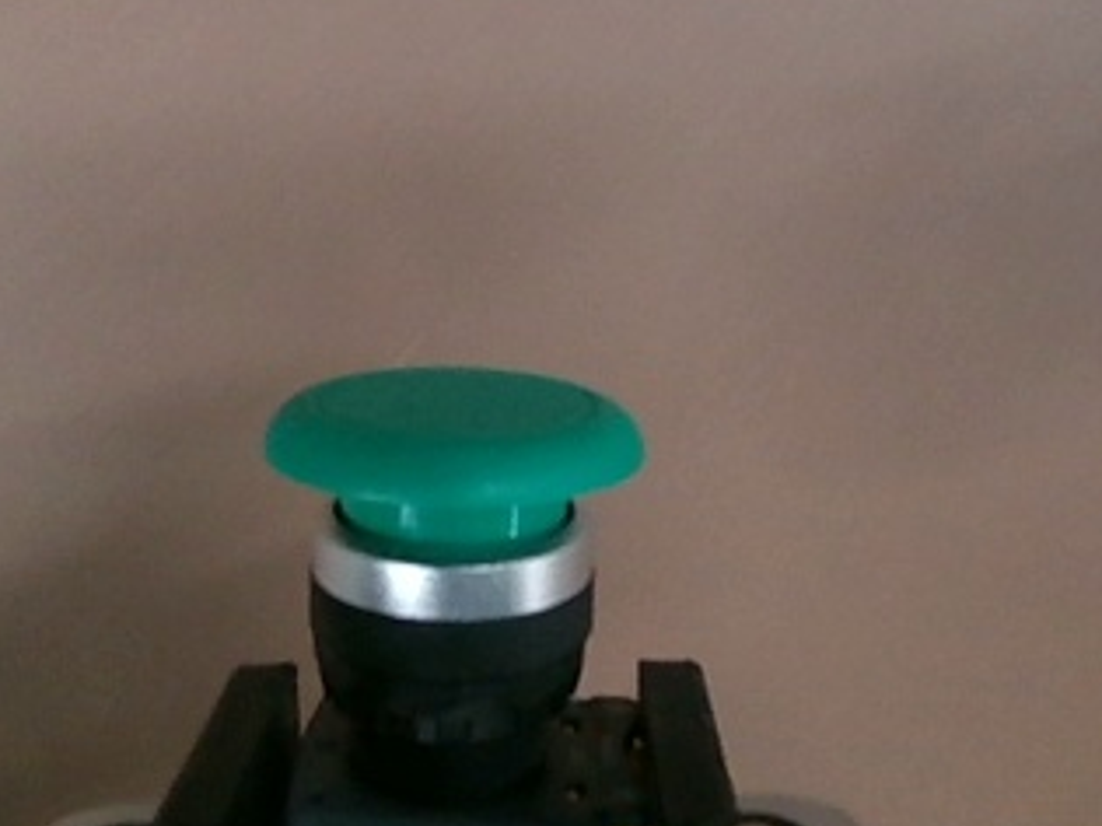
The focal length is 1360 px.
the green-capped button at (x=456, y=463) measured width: 1.4 inches.
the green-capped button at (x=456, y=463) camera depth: 4.9 inches.
